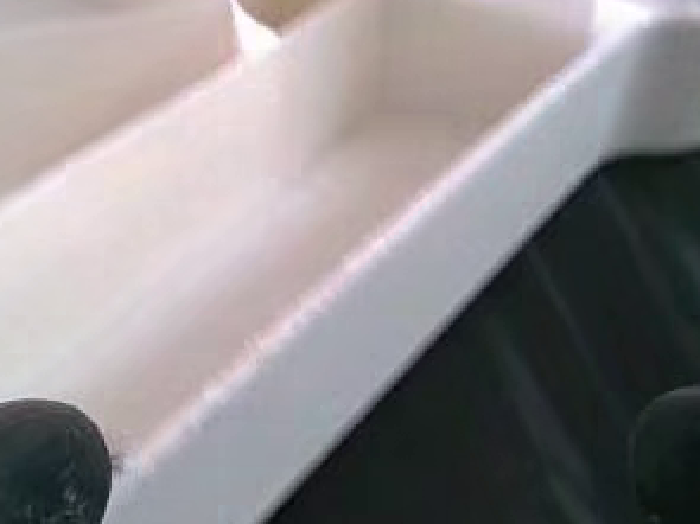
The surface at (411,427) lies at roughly 18 cm from the camera.
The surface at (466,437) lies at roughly 17 cm from the camera.
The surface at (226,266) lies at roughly 20 cm from the camera.
